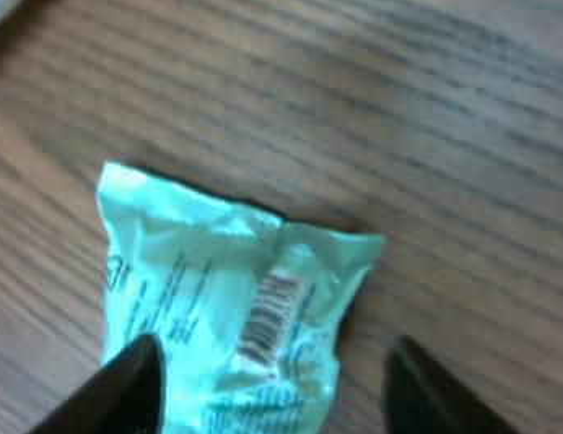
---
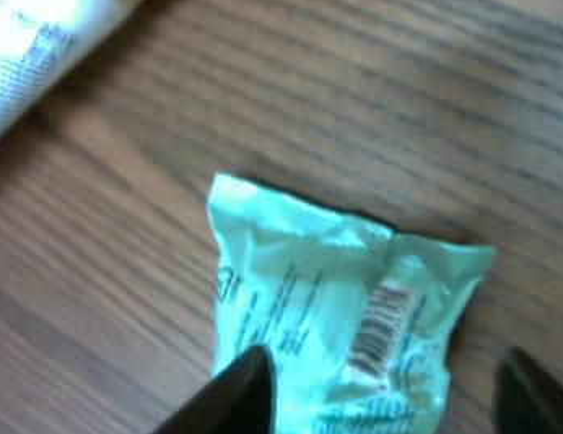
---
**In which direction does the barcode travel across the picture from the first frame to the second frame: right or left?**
right

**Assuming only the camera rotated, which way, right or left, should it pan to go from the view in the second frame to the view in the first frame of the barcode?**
right

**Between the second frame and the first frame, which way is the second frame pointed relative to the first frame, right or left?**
left

